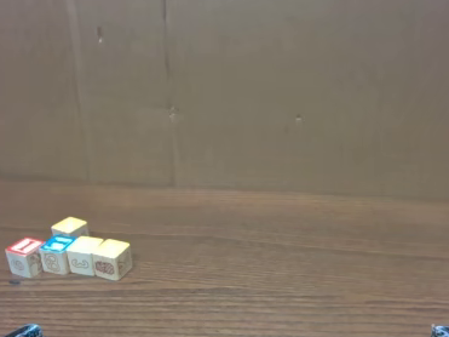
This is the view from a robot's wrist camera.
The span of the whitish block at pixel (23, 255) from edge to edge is 3.5 cm.
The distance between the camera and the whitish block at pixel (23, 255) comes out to 41.1 cm.
